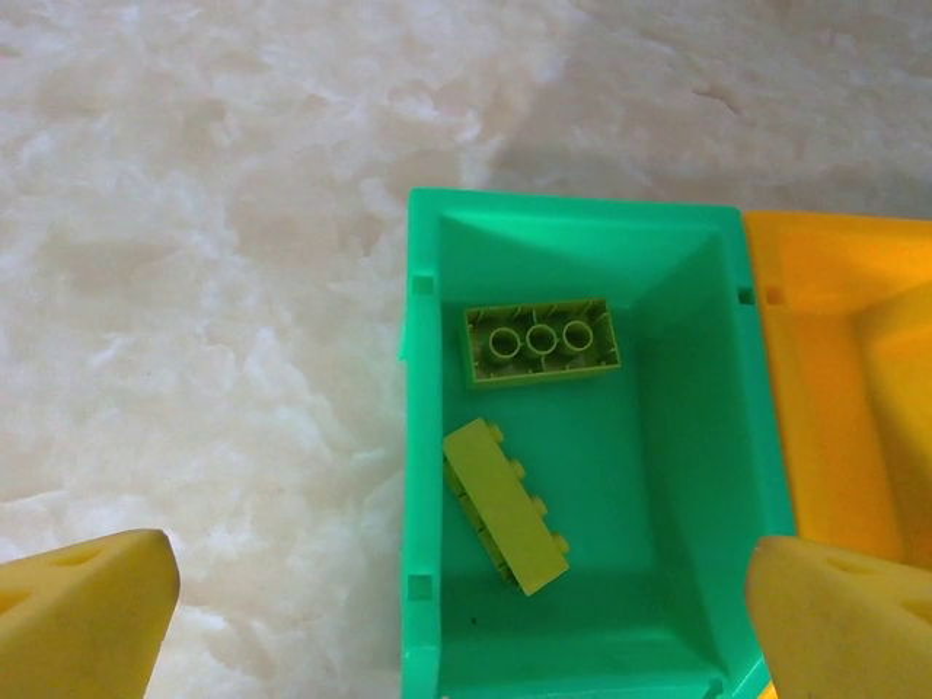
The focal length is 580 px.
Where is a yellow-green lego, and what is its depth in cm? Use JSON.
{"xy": [506, 517], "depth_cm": 20.8}
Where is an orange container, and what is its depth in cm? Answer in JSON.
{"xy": [842, 283], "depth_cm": 25.1}
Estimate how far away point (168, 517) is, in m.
0.225
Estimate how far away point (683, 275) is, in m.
0.224
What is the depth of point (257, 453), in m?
0.236
